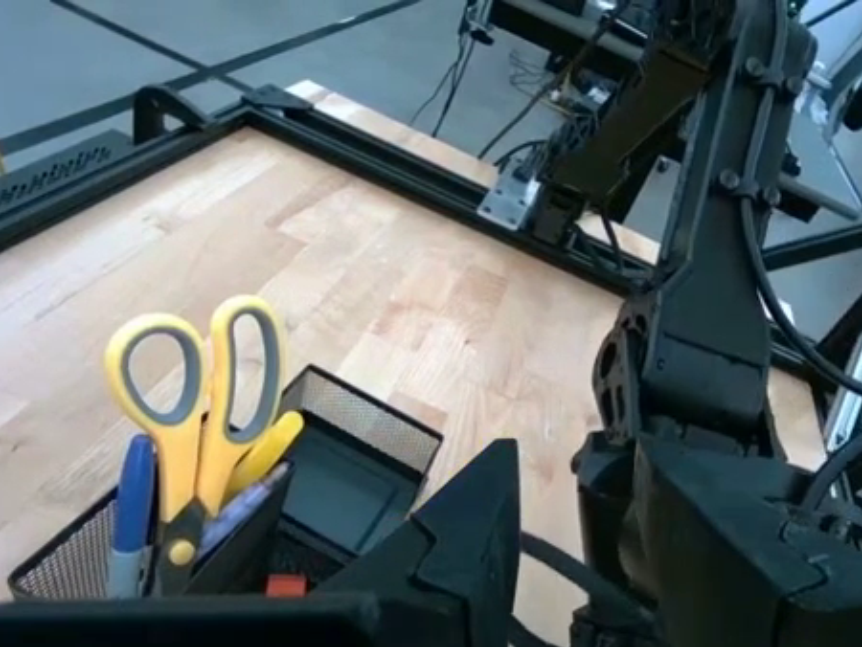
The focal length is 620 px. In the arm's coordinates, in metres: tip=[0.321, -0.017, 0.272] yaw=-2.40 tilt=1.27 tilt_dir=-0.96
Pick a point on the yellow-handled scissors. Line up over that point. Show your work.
Yellow-handled scissors: pixel (194, 383)
Spot straight below the gripper: below the picture
Gap right in the picture: about -0.102 m
Gap up in the picture: about 0.122 m
Picture right, in the arm's axes = (cos(yaw), sin(yaw)) = (cos(-2.40), sin(-2.40)) = (-0.737, -0.675)
Picture up, in the arm's axes = (-sin(yaw), cos(yaw)) = (0.675, -0.737)
Move = gap right * picture right + gap up * picture up = -0.102 * (-0.737, -0.675) + 0.122 * (0.675, -0.737) = (0.158, -0.021) m
Target = tip + move = (0.321, -0.017) + (0.158, -0.021) = (0.479, -0.038) m
Length of the move = sqrt(0.158^2 + (-0.021)^2) = 0.159 m
Already lined up (within 0.02 m)? 0.159 >= 0.02, so no
